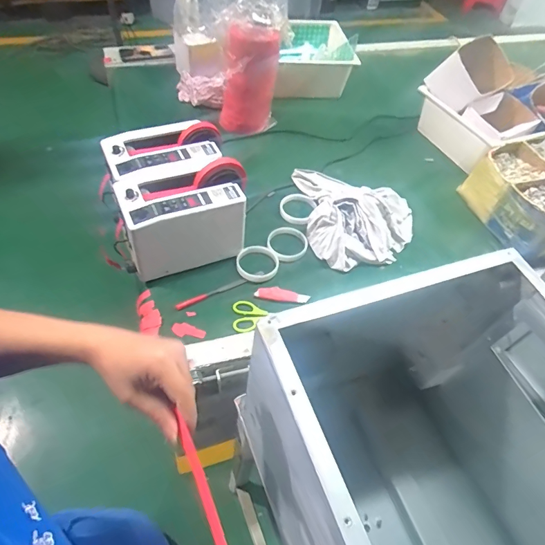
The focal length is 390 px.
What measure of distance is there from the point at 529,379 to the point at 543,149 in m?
0.565

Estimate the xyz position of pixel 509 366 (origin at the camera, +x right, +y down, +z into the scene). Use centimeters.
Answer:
(41.8, 16.7, 70.5)

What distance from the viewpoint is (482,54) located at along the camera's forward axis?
103.0 centimetres

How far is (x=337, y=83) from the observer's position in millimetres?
1215

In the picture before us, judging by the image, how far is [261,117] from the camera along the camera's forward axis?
1.083m

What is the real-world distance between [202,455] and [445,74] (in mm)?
1284

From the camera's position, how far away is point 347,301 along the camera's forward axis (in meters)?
0.382

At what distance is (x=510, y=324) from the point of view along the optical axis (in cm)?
45.9

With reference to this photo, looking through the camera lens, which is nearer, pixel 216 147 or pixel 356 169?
pixel 216 147

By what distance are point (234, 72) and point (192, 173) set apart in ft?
1.154

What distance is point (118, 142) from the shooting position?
2.504 feet

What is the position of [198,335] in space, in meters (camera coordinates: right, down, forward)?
(-0.127, 0.109, 0.674)

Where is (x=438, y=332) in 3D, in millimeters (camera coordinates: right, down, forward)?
(241, 88, 581)

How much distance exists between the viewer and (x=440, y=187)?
3.341 feet

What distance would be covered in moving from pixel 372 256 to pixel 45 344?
62.5cm

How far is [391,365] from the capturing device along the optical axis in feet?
2.045

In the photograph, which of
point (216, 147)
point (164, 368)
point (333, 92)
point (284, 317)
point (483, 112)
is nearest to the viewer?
point (164, 368)

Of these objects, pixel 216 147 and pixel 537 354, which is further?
pixel 216 147

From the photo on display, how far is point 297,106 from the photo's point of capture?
118.6cm

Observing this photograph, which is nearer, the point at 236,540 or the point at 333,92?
the point at 236,540

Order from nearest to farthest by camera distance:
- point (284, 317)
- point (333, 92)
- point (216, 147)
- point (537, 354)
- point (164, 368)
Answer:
point (164, 368), point (284, 317), point (537, 354), point (216, 147), point (333, 92)

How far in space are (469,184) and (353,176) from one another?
0.896 ft

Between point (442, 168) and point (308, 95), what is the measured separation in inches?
17.86
